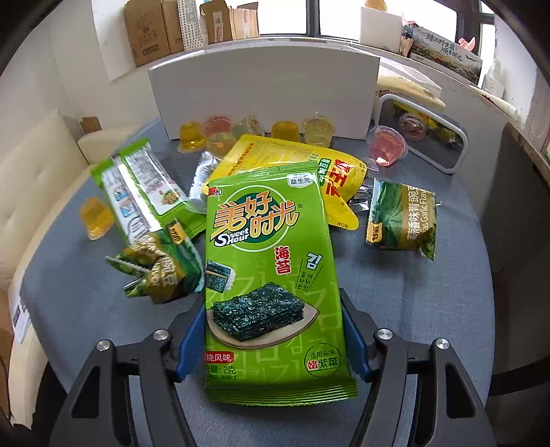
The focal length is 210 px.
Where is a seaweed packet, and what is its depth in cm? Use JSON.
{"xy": [268, 275], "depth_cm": 10.5}
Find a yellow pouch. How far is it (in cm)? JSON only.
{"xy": [275, 155], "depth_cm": 17.8}
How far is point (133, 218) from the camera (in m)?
0.153
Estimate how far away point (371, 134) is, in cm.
25.2
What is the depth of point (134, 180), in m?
0.176
